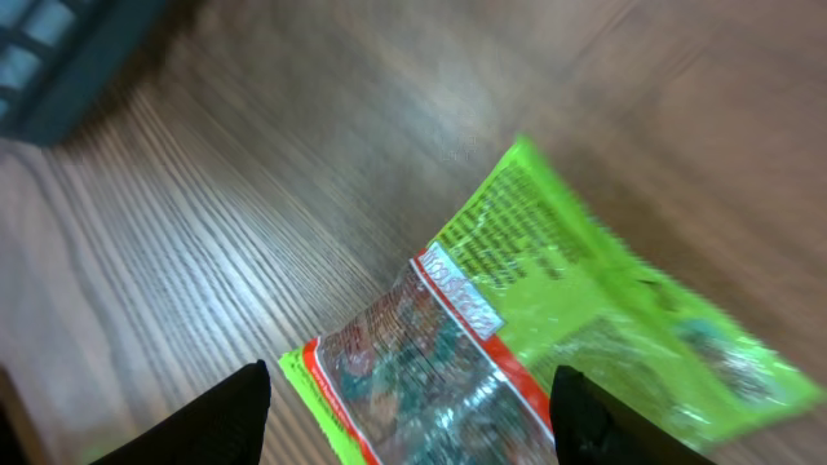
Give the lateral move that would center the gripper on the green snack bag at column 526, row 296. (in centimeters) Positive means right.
4.8
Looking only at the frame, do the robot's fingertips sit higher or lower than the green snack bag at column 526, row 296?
lower
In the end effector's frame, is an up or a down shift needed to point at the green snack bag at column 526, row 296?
down
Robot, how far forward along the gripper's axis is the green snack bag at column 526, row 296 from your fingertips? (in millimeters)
75
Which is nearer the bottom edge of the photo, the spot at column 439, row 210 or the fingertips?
the fingertips
